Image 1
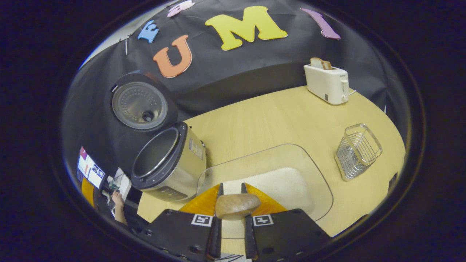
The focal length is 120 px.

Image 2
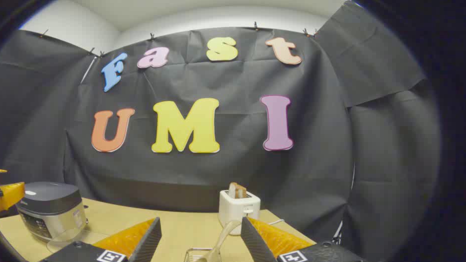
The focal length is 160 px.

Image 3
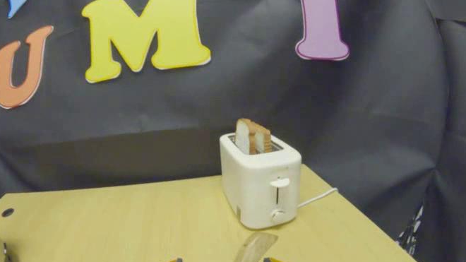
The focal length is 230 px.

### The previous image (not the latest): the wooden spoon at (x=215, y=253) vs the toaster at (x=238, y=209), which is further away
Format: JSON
{"result": "toaster"}

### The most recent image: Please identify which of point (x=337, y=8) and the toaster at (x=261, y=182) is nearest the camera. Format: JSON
{"result": "toaster at (x=261, y=182)"}

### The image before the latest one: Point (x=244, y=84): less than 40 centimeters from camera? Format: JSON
{"result": false}

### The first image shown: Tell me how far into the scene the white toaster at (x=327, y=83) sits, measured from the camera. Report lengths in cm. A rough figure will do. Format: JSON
{"result_cm": 31}

